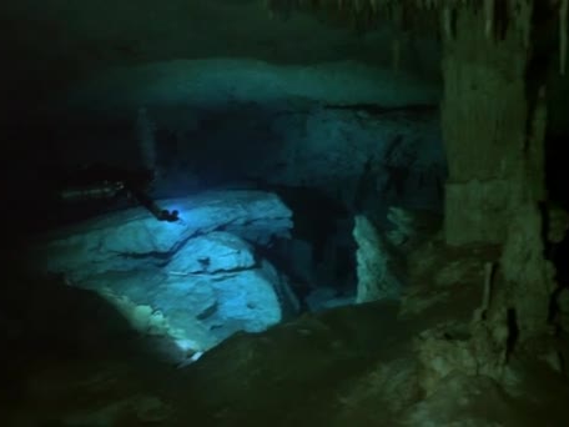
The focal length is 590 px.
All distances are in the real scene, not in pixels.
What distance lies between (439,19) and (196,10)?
10.6 ft

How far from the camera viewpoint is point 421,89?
12.1 metres

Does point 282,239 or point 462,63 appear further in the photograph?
point 282,239

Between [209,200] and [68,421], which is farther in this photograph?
[209,200]

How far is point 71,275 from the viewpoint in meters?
11.6

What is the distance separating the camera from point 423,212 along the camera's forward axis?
9.77 m

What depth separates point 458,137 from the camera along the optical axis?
7.34 metres

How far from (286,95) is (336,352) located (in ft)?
24.4

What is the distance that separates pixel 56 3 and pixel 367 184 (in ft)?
37.4

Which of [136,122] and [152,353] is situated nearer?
[152,353]

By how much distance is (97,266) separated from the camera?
11846mm

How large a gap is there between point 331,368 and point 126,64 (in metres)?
6.29

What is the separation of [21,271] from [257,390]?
6.63m

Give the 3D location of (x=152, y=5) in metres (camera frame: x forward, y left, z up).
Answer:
(7.84, 1.75, 2.77)

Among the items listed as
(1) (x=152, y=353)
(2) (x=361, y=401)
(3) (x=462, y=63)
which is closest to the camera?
(2) (x=361, y=401)

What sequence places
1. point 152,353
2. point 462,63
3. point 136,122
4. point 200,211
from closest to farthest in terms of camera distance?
1. point 462,63
2. point 152,353
3. point 200,211
4. point 136,122

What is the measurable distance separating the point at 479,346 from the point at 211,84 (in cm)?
825

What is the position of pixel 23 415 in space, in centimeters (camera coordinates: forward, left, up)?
(673, 301, -232)

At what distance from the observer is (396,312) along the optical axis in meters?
8.09

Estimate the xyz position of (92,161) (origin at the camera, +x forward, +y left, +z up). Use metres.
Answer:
(16.78, 5.48, 1.48)

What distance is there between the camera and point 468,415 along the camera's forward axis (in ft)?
16.8

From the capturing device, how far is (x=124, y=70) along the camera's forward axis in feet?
34.1

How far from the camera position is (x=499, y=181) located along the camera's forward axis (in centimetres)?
713
